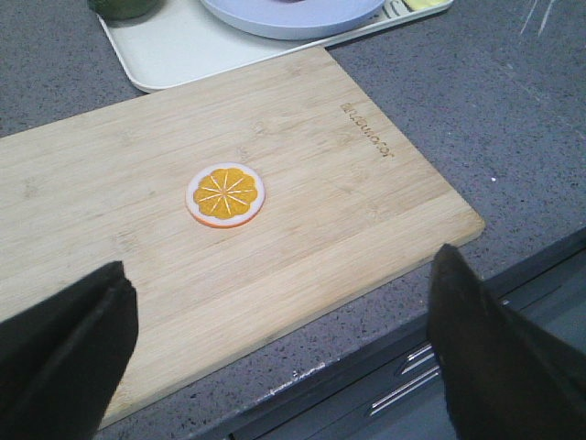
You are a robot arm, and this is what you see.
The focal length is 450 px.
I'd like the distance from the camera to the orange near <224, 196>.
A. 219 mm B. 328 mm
B.
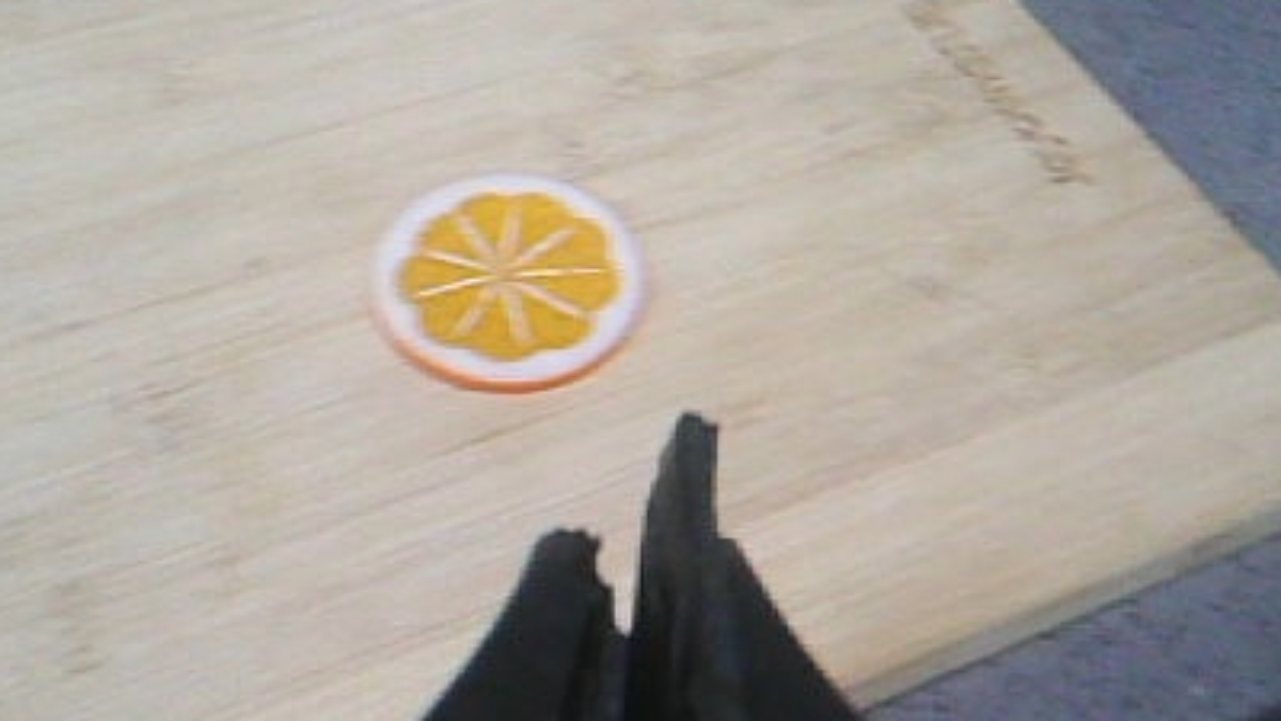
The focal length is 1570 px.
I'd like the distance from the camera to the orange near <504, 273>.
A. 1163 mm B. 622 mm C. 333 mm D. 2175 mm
C.
